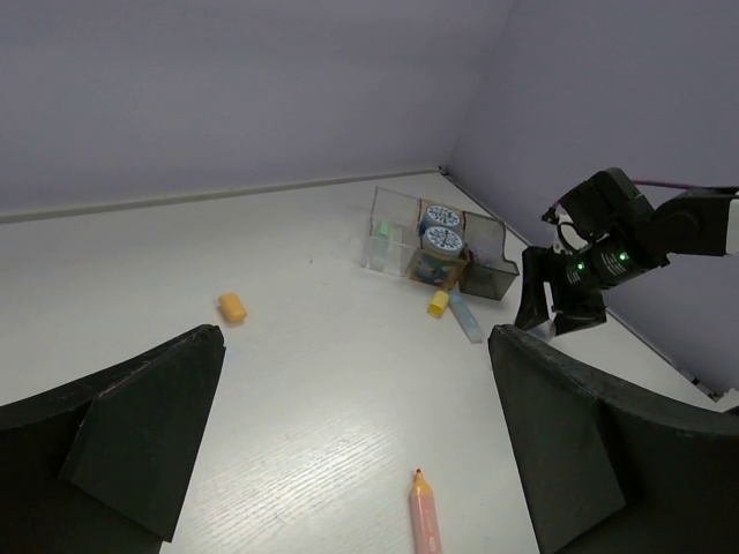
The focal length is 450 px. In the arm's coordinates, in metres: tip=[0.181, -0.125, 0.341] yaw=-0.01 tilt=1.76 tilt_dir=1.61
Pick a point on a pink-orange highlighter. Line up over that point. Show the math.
Pink-orange highlighter: pixel (422, 495)
Going straight down, the gripper lands: below the picture
Gap right in the picture: about 0.139 m
Gap up in the picture: about 0.105 m
Picture right, in the arm's axes = (cos(yaw), sin(yaw)) = (cos(-0.01), sin(-0.01)) = (1.000, -0.010)
Picture up, in the arm's axes = (-sin(yaw), cos(yaw)) = (0.010, 1.000)
Move = gap right * picture right + gap up * picture up = 0.139 * (1.000, -0.010) + 0.105 * (0.010, 1.000) = (0.140, 0.104) m
Goal = tip + move = (0.181, -0.125) + (0.140, 0.104) = (0.321, -0.021) m
Distance to move = sqrt(0.140^2 + 0.104^2) = 0.174 m
Already lined up (within 0.02 m)? 0.174 >= 0.02, so no
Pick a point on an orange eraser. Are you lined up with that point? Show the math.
Orange eraser: pixel (232, 308)
Going straight down, the gripper lands: below the picture
Gap right in the picture: about -0.094 m
Gap up in the picture: about 0.308 m
Picture right, in the arm's axes = (cos(yaw), sin(yaw)) = (cos(-0.01), sin(-0.01)) = (1.000, -0.010)
Picture up, in the arm's axes = (-sin(yaw), cos(yaw)) = (0.010, 1.000)
Move = gap right * picture right + gap up * picture up = -0.094 * (1.000, -0.010) + 0.308 * (0.010, 1.000) = (-0.091, 0.309) m
Goal = tip + move = (0.181, -0.125) + (-0.091, 0.309) = (0.090, 0.184) m
Distance to move = sqrt((-0.091)^2 + 0.309^2) = 0.322 m
Lined up (within 0.02 m)? 0.322 >= 0.02, so no
